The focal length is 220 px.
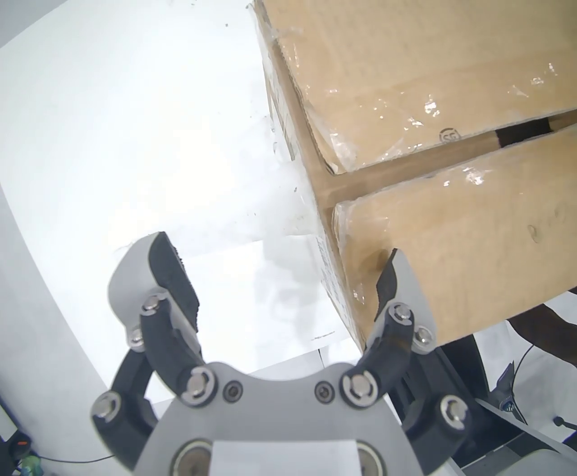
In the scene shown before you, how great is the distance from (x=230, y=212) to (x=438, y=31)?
0.824 feet

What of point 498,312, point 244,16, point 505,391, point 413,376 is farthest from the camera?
point 505,391

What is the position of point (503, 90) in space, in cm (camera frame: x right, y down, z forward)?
(12.6, -8.4, 10.7)

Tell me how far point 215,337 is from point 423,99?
0.350 m

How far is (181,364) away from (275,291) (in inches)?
9.73

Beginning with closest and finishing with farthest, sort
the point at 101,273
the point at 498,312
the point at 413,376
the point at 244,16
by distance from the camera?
the point at 413,376 → the point at 498,312 → the point at 244,16 → the point at 101,273

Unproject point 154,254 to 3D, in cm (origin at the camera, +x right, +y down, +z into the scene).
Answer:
(-5.5, 0.6, 9.3)

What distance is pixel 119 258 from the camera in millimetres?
295

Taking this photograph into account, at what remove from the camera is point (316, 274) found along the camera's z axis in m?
0.304

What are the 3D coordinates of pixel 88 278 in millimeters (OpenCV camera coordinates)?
(-280, 56, 298)

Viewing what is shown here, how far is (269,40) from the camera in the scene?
113 millimetres

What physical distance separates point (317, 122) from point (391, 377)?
112mm

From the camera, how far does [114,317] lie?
308 mm

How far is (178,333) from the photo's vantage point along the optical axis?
74 millimetres

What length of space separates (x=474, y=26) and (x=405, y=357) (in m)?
0.168

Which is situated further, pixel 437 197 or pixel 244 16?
pixel 244 16

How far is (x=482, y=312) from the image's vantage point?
0.137 meters

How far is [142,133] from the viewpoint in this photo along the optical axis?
27.1 cm

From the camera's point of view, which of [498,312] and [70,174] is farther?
[70,174]

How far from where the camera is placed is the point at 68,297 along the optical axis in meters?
0.302

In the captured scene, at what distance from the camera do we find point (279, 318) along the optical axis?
315 millimetres

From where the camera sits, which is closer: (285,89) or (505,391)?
(285,89)
